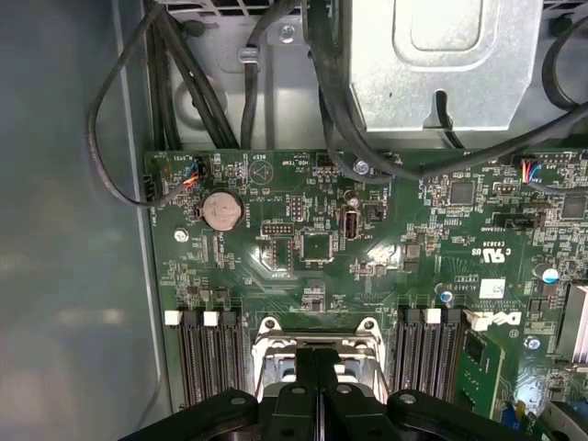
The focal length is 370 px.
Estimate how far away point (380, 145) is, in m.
0.19
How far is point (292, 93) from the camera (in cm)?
18.9
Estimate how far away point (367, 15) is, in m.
0.09
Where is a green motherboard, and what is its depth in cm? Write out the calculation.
Pixel: (277, 236)
Edges: (159, 286), (581, 283)
Span in the image = √((581 - 159)² + (286 - 283)²) = 422 px
Actual span ≈ 22.9 cm
Distance from the camera = focal length × actual span / span in the image = 370 × 22.9 / 422 = 20.1 cm
